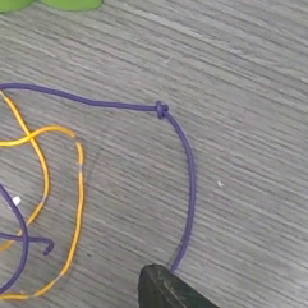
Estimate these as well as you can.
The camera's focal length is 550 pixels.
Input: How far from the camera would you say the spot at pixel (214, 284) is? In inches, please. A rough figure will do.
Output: approx. 9in
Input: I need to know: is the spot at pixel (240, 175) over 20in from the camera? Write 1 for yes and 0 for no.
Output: 0
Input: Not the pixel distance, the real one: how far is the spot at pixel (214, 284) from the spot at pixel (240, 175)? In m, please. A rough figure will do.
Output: approx. 0.04m
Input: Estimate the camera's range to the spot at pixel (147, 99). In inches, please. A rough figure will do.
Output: approx. 9in
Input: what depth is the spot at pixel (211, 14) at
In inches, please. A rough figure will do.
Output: approx. 9in
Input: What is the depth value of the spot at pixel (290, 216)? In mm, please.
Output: approx. 225mm
